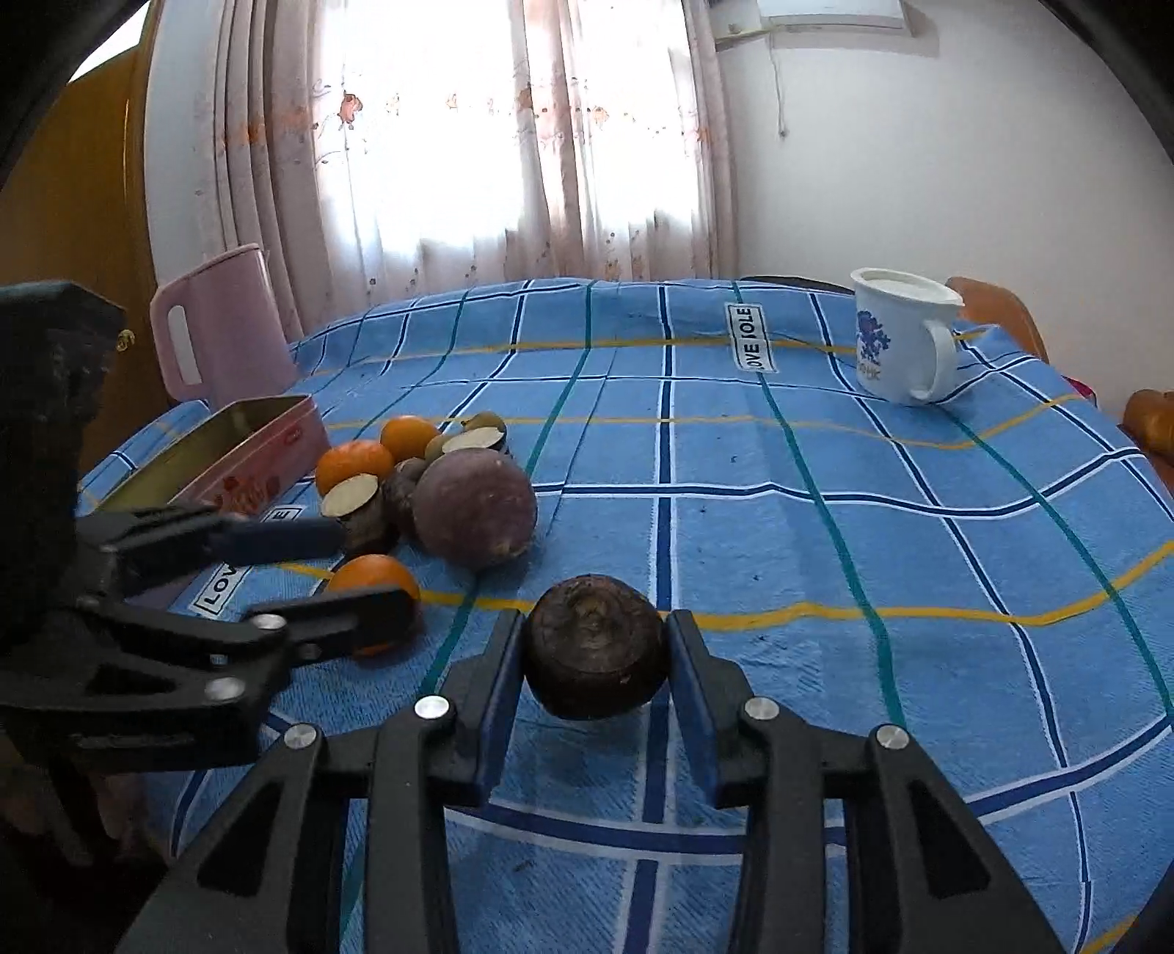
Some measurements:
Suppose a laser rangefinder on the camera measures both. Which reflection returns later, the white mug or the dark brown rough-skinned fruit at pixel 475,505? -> the white mug
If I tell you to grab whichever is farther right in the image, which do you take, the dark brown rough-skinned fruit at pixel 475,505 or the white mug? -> the white mug
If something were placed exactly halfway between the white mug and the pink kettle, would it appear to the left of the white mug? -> yes
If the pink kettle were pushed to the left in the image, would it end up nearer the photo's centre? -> no
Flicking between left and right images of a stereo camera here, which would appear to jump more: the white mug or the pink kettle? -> the white mug
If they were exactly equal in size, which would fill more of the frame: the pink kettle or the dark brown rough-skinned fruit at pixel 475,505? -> the dark brown rough-skinned fruit
